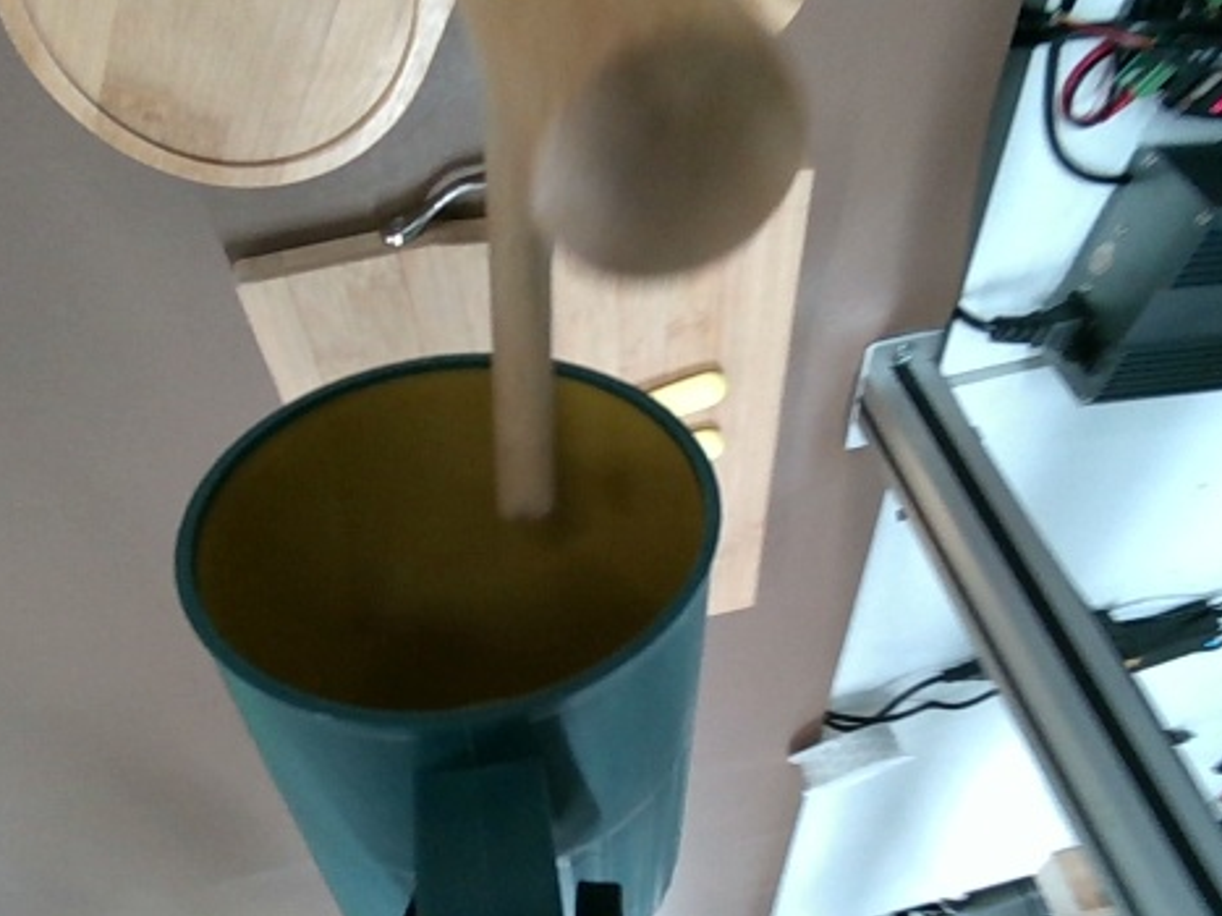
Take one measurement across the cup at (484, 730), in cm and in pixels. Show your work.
Real size ≈ 7.3 cm
Edges: (302, 826), (706, 615)
Size in the image = √((706 − 302)² + (826 − 615)²) = 456 px
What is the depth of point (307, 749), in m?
0.14
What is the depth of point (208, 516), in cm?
16.4
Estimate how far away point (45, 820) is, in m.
0.72
